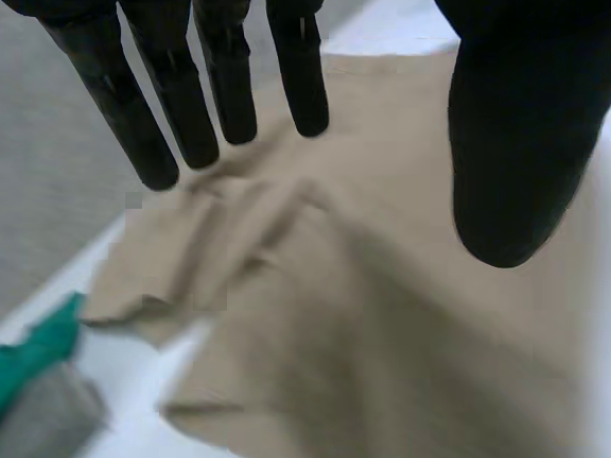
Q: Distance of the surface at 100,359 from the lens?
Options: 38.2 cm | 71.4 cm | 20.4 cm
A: 38.2 cm
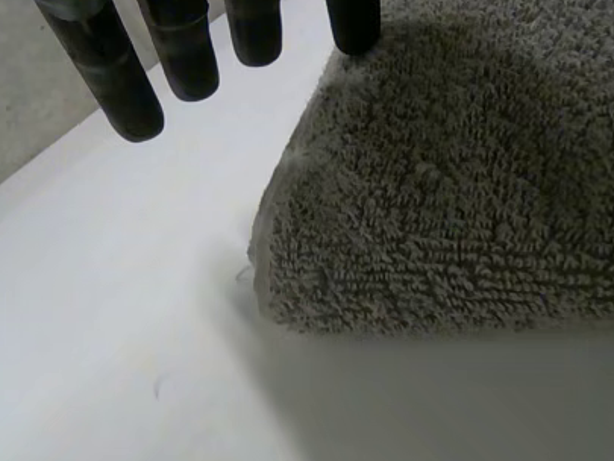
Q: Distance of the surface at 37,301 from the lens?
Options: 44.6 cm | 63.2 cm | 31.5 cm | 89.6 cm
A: 31.5 cm
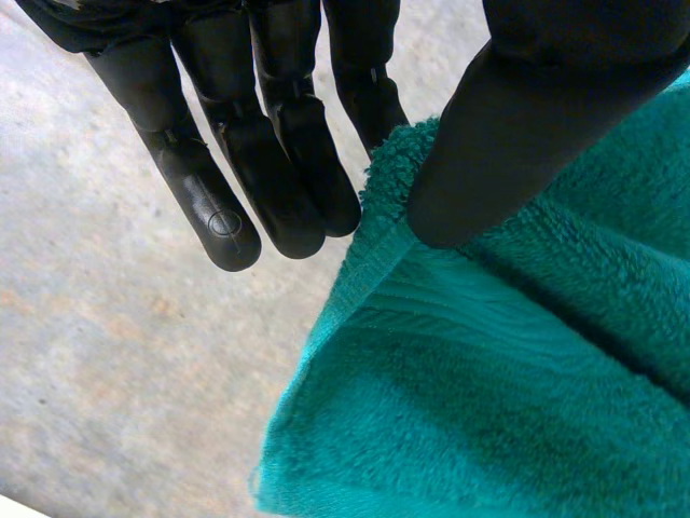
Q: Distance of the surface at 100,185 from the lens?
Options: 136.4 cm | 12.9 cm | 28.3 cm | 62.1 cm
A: 62.1 cm
